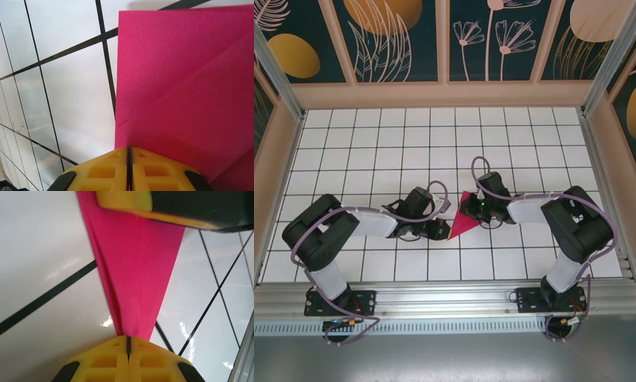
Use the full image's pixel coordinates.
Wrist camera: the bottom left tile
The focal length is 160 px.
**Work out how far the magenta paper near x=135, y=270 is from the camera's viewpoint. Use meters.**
The distance between the lens and the magenta paper near x=135, y=270 is 0.102m.

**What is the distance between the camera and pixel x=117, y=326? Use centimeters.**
The camera is separated from pixel x=117, y=326 by 9.4cm.

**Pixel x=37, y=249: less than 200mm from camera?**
yes

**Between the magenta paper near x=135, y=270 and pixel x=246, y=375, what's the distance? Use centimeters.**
Straight-line distance, the magenta paper near x=135, y=270 to pixel x=246, y=375: 24.3cm.

